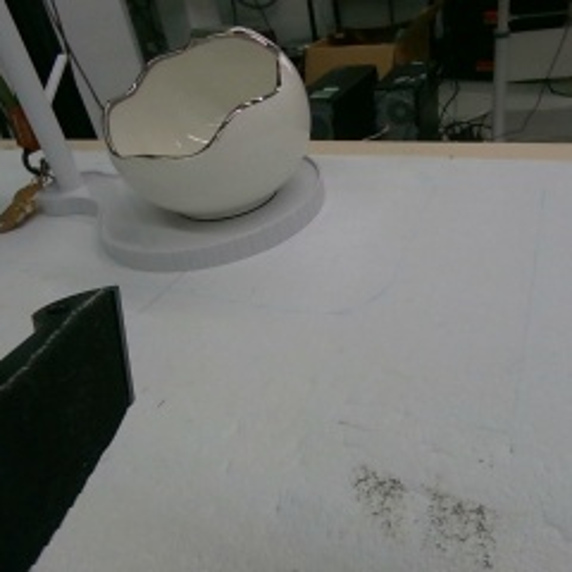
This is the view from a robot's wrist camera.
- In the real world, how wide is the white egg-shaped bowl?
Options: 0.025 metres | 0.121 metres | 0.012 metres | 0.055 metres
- 0.121 metres
